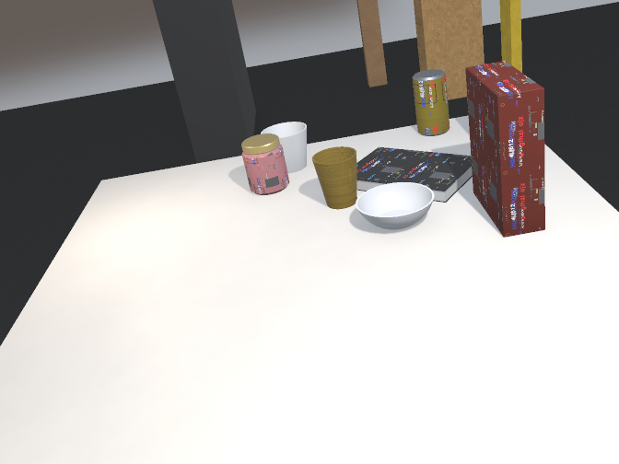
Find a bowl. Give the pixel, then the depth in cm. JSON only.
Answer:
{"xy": [395, 204], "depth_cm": 106.5}

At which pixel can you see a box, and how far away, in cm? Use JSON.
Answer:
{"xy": [508, 146], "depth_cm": 87.0}

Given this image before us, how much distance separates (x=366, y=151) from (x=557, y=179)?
398 mm

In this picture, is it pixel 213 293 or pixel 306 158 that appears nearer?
pixel 213 293

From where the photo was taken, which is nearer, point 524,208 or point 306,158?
point 524,208

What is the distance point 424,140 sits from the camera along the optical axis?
1.32 m

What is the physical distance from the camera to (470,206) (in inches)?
40.74

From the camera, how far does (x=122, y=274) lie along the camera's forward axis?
1.04m

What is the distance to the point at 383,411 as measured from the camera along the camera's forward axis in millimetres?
673

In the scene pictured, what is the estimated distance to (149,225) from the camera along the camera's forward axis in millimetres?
1186

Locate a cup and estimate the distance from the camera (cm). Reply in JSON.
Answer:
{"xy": [291, 144], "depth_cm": 125.2}

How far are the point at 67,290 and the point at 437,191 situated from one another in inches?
23.66

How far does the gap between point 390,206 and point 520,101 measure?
0.29 metres

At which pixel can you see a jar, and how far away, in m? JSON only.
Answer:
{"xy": [264, 164], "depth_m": 1.179}

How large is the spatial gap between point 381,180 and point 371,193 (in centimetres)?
7.7

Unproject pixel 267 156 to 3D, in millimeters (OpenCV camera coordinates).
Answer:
(-75, -136, 1174)

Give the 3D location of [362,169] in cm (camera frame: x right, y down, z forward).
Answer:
(9.6, -11.3, 118.7)

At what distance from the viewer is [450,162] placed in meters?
1.15

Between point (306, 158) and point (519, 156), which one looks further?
point (306, 158)

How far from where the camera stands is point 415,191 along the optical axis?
105.2 cm

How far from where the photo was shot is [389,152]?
1.24 metres
